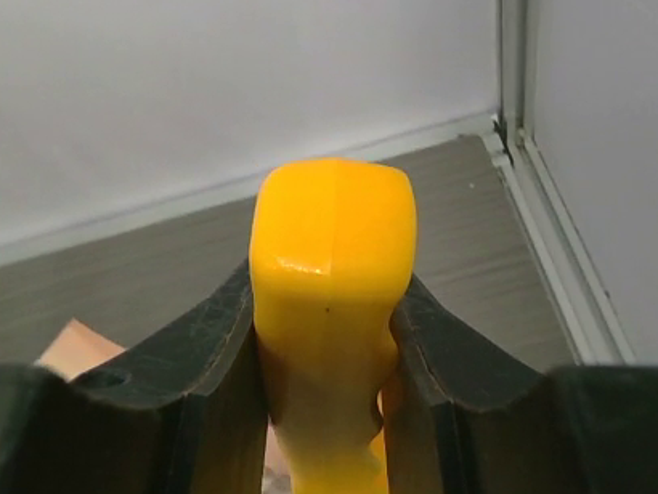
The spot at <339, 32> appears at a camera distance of 0.540 meters.
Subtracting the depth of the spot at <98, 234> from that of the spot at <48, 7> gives -0.198 meters.
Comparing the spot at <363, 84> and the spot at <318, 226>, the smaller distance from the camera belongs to the spot at <318, 226>.
